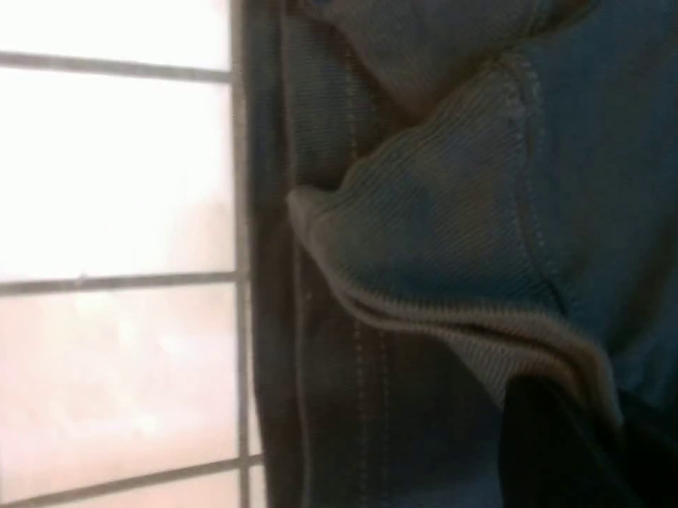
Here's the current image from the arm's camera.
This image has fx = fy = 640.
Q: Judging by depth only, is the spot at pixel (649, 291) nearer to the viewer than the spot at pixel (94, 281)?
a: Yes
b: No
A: b
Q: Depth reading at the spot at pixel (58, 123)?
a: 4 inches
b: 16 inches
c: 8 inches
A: a
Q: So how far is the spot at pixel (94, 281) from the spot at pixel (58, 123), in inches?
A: 1 inch
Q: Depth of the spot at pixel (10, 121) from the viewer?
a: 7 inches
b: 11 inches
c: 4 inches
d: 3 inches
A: c
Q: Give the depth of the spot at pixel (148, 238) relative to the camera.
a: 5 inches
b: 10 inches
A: a
